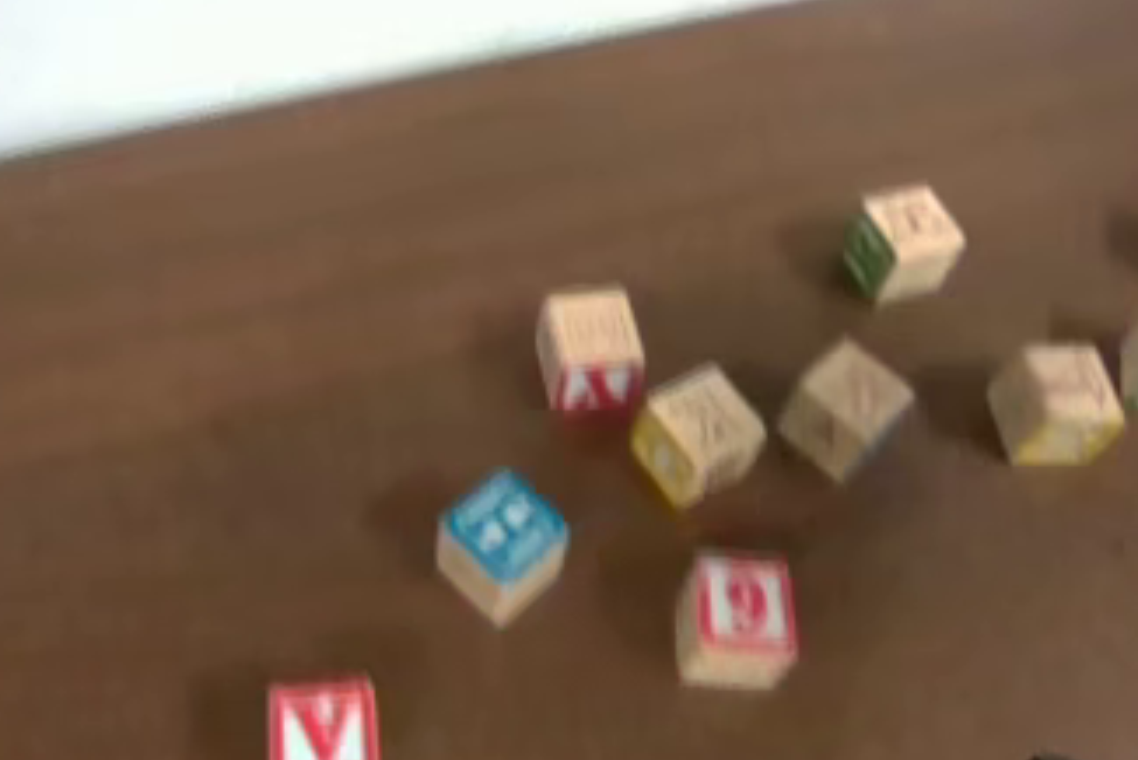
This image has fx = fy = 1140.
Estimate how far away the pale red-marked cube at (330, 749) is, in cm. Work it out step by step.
Actual size ≈ 2.9 cm
Edge pixels: (271, 749), (376, 749)
Apparent size = 376 − 271 = 105 px
Depth = focal length × actual size / apparent size = 1140 × 2.9 / 105 = 31.5 cm
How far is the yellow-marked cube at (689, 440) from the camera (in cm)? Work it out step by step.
Actual size ≈ 4.1 cm
Edge pixels: (647, 472), (743, 400)
Apparent size = √((743 − 647)² + (472 − 400)²) = 120 px
Depth = focal length × actual size / apparent size = 1140 × 4.1 / 120 = 39.0 cm
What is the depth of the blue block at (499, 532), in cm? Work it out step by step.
Actual size ≈ 3.0 cm
Edge pixels: (474, 558), (538, 494)
Apparent size = √((538 − 474)² + (558 − 494)²) = 91 px
Depth = focal length × actual size / apparent size = 1140 × 3.0 / 91 = 37.6 cm
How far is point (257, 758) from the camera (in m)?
0.35
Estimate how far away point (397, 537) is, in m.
0.39
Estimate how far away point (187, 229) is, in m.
0.46
